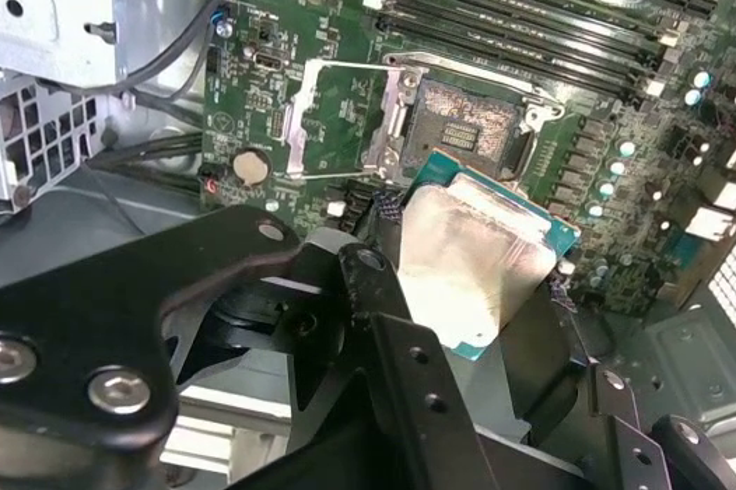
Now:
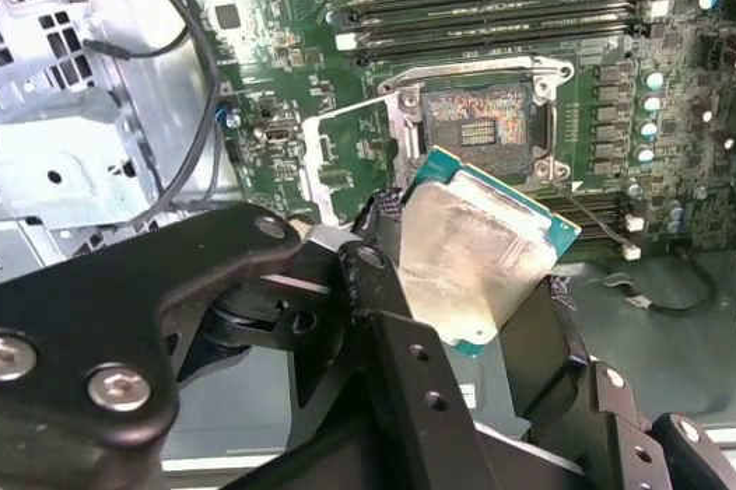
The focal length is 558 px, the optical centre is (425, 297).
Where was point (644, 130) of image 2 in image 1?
[602, 188]
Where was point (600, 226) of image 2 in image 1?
hidden
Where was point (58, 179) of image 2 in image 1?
[18, 12]
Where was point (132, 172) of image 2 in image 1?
[111, 39]
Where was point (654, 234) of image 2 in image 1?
[576, 282]
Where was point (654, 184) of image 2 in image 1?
[592, 238]
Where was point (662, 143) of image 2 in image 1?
[612, 205]
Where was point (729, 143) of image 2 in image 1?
[665, 225]
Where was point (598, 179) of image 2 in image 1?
hidden
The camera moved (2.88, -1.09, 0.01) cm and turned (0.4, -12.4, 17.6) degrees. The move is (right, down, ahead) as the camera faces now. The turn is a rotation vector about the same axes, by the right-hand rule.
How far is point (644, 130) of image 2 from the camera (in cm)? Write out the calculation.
In image 1: (602, 188)
Lens distortion: small
Corrected for the turn = (602, 188) rotated by (-0.4, 12.4, -17.6) degrees = (698, 110)
Disparity in x = 698 - 644 = 54 px
Pixels from centre = 698 - 425 = 273 px
Depth = (focal length * move right - pixels from centre * move ahead) / disparity = (558 * 2.88 - 273 * 0.01) / 54 = (1607.04 - 2.73) / 54 = 1604.31 / 54 = 29.7 cm
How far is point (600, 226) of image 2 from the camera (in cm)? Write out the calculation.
In image 1: hidden, so can't triangulate
Depth ~ 33.5 cm
